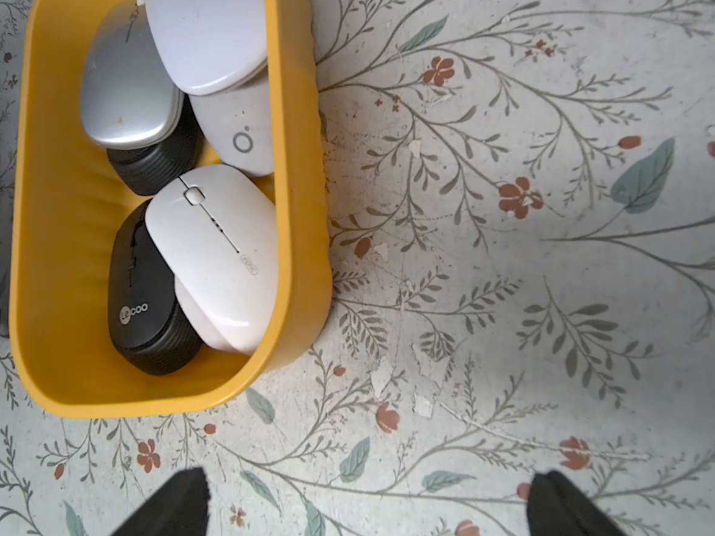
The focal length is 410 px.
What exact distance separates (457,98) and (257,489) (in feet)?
0.72

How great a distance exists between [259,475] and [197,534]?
142 mm

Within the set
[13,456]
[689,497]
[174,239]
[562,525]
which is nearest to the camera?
[562,525]

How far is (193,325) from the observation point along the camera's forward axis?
0.679 ft

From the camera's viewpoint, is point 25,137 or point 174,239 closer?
point 174,239

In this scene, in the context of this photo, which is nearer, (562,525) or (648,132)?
(562,525)

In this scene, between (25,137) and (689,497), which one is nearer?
(689,497)

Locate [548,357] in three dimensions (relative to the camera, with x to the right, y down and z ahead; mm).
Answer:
(84, 37, 179)

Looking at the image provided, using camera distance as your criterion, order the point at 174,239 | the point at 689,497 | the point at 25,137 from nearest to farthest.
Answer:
the point at 689,497 → the point at 174,239 → the point at 25,137

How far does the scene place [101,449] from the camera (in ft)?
0.90

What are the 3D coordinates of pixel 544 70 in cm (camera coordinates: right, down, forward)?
(9.1, -8.9, 19.4)

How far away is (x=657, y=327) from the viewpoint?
16.7 centimetres

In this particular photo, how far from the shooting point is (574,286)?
17.9cm

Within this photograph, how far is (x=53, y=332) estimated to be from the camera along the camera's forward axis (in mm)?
218

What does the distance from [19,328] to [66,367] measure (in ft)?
0.09

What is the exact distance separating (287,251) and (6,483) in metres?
0.30

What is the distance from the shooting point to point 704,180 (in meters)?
0.17

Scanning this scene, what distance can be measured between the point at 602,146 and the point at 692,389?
0.332ft

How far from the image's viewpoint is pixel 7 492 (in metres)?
0.30

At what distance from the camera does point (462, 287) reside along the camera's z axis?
0.646ft

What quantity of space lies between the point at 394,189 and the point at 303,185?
2.19 inches

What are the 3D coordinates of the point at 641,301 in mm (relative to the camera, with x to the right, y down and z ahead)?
(120, 13, 169)

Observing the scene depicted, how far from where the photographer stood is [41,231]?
22.4 centimetres
